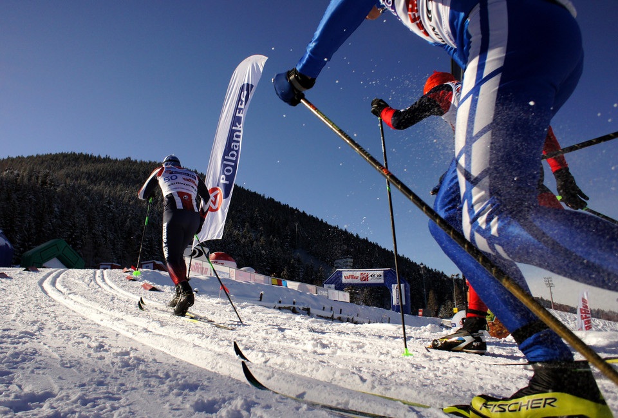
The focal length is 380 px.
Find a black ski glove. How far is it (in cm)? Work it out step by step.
Position in the image: (569, 189)
Endpoints: (557, 169), (580, 208)
Size in the image = √((580 - 557)² + (208 - 169)²) = 45 px
True size ≈ 17.6 cm
Distance = focal length · true size / size in the image = 380 · 17.6 / 45 = 148.6 cm
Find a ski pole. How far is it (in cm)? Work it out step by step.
Position in the image: (393, 239)
Endpoints: (380, 118), (407, 353)
Size in the image = √((407 - 380)² + (353 - 118)²) = 237 px
True size ≈ 146.7 cm
Distance = focal length · true size / size in the image = 380 · 146.7 / 237 = 235.2 cm
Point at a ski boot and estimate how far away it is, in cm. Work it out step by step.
Position in the image: (465, 338)
Endpoints: (432, 348), (486, 326)
Size in the image = √((486 - 432)² + (348 - 326)²) = 58 px
True size ≈ 30.1 cm
Distance = focal length · true size / size in the image = 380 · 30.1 / 58 = 197.2 cm
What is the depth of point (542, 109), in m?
1.043
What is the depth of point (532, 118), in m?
1.031
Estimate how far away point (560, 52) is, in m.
1.054
